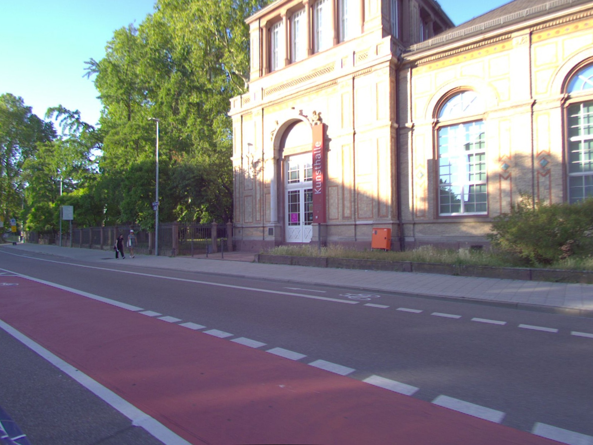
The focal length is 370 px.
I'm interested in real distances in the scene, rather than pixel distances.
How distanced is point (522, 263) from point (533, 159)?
583cm

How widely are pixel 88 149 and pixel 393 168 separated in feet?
94.6

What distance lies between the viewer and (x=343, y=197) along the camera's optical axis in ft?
65.5

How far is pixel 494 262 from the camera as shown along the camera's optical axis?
444 inches

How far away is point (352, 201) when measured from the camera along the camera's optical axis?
19580 millimetres

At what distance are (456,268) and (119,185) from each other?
2389cm

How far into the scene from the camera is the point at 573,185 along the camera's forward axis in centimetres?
1507

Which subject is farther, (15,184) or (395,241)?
(15,184)

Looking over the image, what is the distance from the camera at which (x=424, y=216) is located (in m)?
18.1

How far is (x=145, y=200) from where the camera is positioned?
24629 mm

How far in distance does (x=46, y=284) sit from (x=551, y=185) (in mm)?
18685

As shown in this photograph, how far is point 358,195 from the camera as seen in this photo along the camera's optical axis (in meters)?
19.5

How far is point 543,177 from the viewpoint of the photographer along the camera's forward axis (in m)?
15.3

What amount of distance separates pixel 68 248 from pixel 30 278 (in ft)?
103

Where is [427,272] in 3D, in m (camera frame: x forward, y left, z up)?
(12.21, -4.26, -1.56)

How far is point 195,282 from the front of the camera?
12.0 metres

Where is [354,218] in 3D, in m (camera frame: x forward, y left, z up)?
(19.54, -3.03, 0.21)

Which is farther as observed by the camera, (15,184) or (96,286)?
(15,184)

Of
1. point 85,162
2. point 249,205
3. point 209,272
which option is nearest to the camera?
point 209,272

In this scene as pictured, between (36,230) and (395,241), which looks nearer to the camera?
(395,241)

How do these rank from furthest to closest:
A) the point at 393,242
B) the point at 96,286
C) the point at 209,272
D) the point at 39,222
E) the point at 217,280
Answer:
the point at 39,222
the point at 393,242
the point at 209,272
the point at 217,280
the point at 96,286

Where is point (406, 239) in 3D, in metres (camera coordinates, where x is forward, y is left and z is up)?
(18.36, -5.38, -0.80)

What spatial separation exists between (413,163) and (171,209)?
15589 mm
